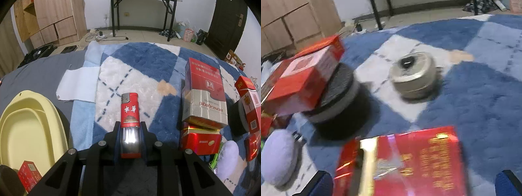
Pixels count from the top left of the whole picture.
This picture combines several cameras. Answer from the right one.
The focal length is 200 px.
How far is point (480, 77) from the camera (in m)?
0.224
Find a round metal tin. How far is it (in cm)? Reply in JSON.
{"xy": [415, 78], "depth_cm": 20.7}
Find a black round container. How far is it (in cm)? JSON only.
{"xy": [344, 114], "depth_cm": 19.5}
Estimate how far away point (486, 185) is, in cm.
14.6
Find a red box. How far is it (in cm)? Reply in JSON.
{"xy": [302, 78], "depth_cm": 16.8}
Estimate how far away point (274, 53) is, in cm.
160.8
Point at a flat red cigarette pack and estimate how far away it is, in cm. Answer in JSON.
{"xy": [411, 168], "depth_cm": 14.3}
